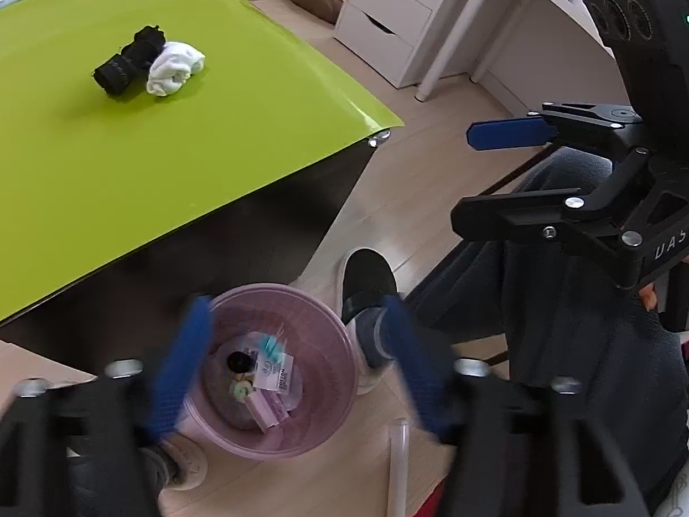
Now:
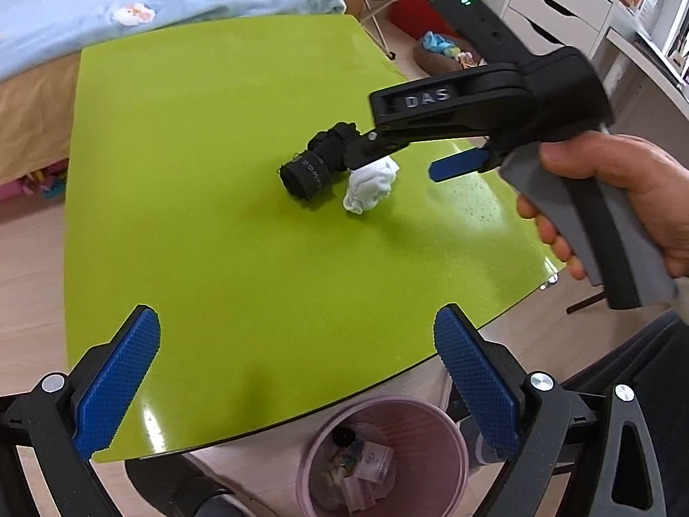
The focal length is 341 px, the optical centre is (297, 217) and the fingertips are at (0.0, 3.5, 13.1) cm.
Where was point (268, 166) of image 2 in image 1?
[94, 79]
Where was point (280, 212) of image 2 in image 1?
[100, 109]
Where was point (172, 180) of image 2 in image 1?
[17, 107]
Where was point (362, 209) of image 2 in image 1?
[165, 91]
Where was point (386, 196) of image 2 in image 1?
[186, 77]
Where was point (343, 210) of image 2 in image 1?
[150, 96]
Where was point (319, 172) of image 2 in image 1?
[125, 69]
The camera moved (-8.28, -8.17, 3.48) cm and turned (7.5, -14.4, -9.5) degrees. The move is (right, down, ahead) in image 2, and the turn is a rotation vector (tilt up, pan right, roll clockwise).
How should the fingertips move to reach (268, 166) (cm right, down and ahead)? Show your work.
Same point in image 1: (94, 79)
Lens distortion: too large to triangulate
Depth ≈ 31.4 cm
Right of the camera = (x - centre x) × depth / focal length = (268 - 297) × 31.4 / 341 = -2.7 cm
Down from the camera = (y - centre y) × depth / focal length = (166 - 217) × 31.4 / 341 = -4.7 cm
Offset = (right, down, depth) - fingertips = (-2.7, -4.7, 31.4) - (0.0, 3.5, 13.1) = (-2.7, -8.2, 18.3) cm
Between the fingers? no
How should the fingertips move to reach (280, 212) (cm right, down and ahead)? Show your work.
Same point in image 1: (100, 109)
Lens distortion: too large to triangulate
Depth ≈ 28.3 cm
Right of the camera = (x - centre x) × depth / focal length = (280 - 297) × 28.3 / 341 = -1.4 cm
Down from the camera = (y - centre y) × depth / focal length = (212 - 217) × 28.3 / 341 = -0.4 cm
Offset = (right, down, depth) - fingertips = (-1.4, -0.4, 28.3) - (0.0, 3.5, 13.1) = (-1.4, -3.9, 15.2) cm
Between the fingers? no
